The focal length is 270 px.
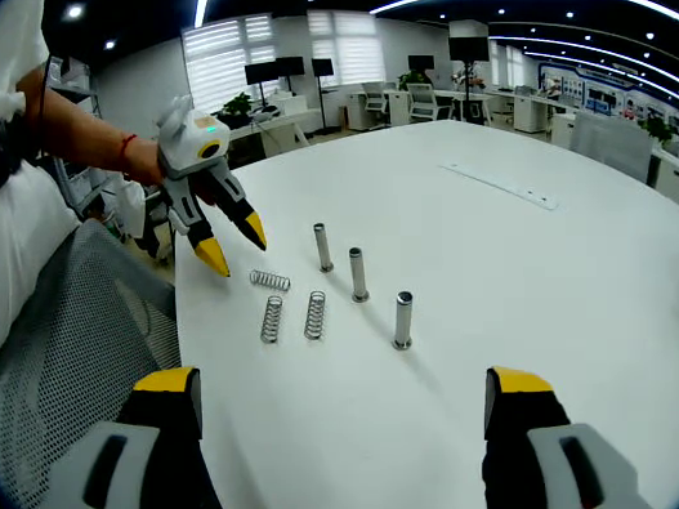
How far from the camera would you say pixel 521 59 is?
488.5 centimetres

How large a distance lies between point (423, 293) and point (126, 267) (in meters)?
0.366

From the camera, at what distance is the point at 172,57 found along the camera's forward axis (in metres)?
2.884

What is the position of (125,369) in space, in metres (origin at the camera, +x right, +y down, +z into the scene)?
(-0.211, 0.115, 0.188)

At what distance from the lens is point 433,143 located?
2.456ft

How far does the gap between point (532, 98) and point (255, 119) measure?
15.989ft

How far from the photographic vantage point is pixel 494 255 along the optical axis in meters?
0.297

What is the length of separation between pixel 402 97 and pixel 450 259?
3.916 m

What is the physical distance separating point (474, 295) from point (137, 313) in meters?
0.388

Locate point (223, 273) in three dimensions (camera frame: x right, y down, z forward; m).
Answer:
(-0.129, 0.022, 0.283)

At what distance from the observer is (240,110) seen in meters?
2.666

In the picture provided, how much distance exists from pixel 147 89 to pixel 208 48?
1211 millimetres

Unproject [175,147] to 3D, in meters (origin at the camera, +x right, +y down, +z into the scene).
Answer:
(-0.169, -0.108, 0.226)

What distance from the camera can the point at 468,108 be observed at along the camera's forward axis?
3.041 m

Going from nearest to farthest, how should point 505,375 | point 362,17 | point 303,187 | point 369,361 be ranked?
point 505,375 → point 369,361 → point 303,187 → point 362,17

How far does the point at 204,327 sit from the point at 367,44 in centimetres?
592.9

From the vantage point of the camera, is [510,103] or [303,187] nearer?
[303,187]

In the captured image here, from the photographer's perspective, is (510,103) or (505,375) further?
(510,103)

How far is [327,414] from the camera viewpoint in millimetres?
180

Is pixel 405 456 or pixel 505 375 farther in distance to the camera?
pixel 405 456

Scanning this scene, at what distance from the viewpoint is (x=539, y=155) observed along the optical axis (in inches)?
24.43

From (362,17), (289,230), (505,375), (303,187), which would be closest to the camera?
(505,375)

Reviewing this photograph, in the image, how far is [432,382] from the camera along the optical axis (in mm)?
188
